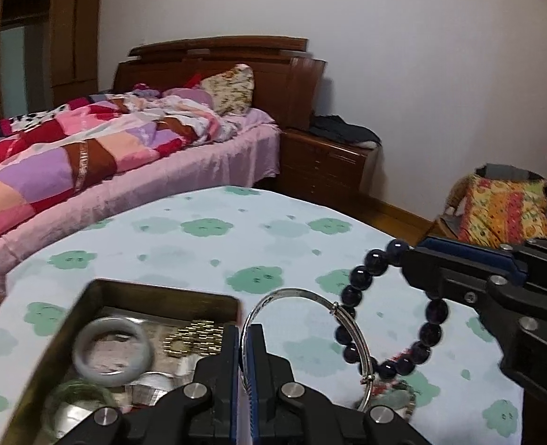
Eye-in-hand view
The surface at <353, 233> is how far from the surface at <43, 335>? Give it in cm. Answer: 42.0 cm
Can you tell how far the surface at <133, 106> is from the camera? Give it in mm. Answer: 1415 mm
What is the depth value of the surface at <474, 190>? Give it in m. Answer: 1.018 m
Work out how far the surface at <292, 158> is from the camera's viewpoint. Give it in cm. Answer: 168.5 cm
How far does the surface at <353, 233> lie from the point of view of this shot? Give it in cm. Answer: 42.7 cm
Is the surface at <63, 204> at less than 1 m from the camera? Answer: yes
